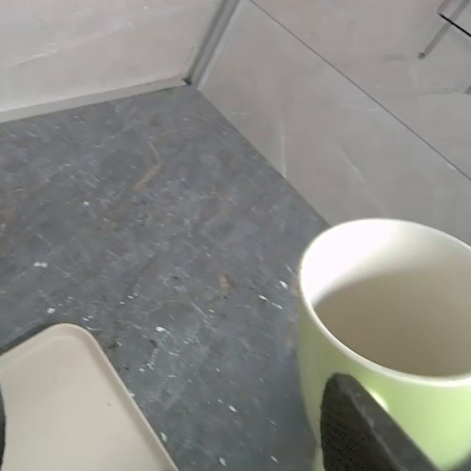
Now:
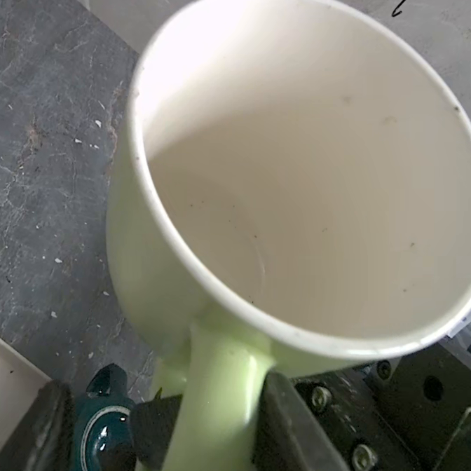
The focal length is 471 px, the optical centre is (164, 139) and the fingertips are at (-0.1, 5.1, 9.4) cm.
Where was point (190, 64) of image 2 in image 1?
[350, 258]
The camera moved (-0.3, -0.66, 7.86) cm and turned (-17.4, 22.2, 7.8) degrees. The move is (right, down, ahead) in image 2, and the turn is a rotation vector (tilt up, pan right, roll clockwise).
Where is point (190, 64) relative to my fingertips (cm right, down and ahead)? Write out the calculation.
Same point in image 1: (350, 258)
Lens distortion: small, but non-square pixels can throw off triangulation
Depth by eye ≈ 11.3 cm
Right of the camera = (x - centre x) × depth / focal length = (190 - 164) × 11.3 / 471 = 0.6 cm
Down from the camera = (y - centre y) × depth / focal length = (64 - 139) × 11.3 / 471 = -1.8 cm
From the fingertips = (right, down, depth) - fingertips = (0.6, -1.8, 11.3) - (-0.1, 5.1, 9.4) = (0.7, -6.9, 1.9) cm
If I closed now, would that point be between the fingertips? no
